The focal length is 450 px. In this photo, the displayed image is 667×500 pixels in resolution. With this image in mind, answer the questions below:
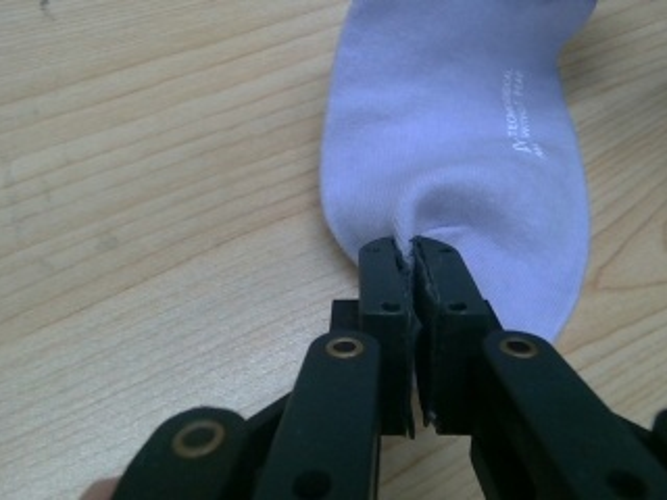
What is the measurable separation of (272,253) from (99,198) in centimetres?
5.2

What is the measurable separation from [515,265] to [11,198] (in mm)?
137

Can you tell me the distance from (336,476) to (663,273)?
0.123 metres

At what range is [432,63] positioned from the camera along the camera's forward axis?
0.436ft

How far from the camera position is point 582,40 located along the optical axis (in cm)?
16.4

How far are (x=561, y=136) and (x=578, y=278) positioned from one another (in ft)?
0.160

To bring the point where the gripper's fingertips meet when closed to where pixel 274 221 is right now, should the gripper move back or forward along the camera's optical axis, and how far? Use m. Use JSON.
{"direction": "forward", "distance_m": 0.019}

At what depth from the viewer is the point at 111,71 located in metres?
0.151

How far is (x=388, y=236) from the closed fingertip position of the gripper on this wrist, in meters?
0.010

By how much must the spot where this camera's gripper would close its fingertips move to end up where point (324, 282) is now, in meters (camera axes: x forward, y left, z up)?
(0.011, 0.019, -0.007)

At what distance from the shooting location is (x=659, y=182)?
13.8cm

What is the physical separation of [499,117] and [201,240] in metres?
0.092

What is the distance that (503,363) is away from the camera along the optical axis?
64 mm

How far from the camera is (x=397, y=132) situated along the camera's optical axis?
0.405 feet

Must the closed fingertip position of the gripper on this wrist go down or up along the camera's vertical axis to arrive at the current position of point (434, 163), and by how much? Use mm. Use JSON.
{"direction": "up", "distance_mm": 24}

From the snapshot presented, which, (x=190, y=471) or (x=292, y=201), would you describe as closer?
(x=190, y=471)

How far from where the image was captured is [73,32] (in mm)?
158

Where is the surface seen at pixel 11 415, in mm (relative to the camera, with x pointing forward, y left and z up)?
(107, 74, -38)

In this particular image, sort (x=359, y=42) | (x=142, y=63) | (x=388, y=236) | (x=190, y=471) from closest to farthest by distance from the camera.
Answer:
1. (x=190, y=471)
2. (x=388, y=236)
3. (x=359, y=42)
4. (x=142, y=63)

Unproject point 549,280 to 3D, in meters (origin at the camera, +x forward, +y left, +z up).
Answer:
(0.102, -0.050, -0.007)

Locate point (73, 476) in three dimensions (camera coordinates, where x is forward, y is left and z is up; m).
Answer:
(0.102, 0.057, -0.050)

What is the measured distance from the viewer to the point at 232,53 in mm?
156

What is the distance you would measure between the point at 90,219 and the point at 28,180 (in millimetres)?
24

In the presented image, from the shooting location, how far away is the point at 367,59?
0.430 ft

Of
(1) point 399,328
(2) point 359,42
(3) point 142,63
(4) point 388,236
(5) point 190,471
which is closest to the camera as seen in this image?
(5) point 190,471

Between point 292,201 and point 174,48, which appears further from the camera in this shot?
point 174,48

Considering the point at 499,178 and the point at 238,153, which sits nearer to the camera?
the point at 499,178
